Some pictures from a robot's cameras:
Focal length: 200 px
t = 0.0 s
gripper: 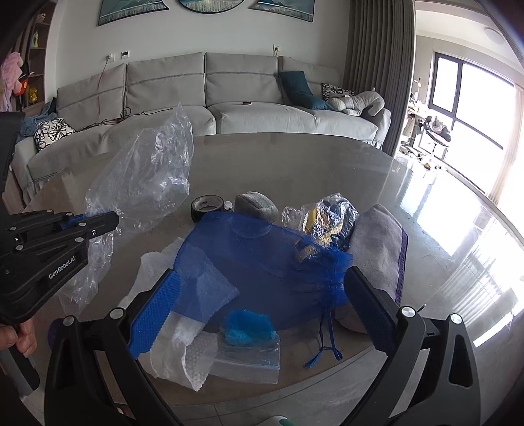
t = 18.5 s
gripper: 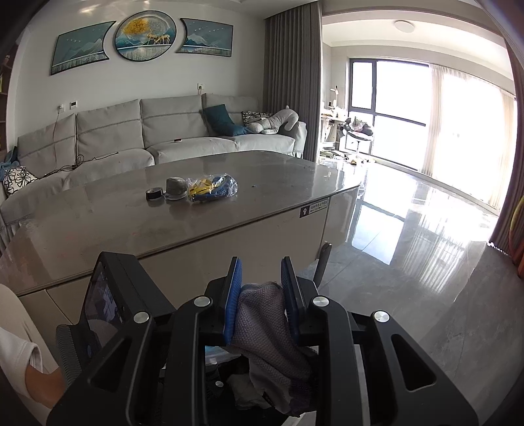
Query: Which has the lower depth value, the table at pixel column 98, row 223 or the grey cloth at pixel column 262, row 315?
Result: the grey cloth
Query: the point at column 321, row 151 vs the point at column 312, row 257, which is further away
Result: the point at column 321, row 151
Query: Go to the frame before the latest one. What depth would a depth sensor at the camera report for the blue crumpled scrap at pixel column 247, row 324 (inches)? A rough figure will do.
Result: about 6 inches
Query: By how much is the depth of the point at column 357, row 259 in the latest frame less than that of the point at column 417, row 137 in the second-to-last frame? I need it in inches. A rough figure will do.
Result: 64 inches
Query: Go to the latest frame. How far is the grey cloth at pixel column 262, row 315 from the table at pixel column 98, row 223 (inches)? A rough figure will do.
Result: about 18 inches
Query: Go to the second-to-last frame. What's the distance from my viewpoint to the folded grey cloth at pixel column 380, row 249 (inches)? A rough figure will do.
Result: about 8 inches
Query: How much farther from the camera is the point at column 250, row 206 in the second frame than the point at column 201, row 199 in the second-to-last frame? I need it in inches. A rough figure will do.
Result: 6 inches
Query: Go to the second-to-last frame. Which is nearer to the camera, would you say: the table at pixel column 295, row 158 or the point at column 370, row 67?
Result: the table at pixel column 295, row 158
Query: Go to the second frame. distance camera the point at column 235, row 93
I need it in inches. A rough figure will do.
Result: about 93 inches
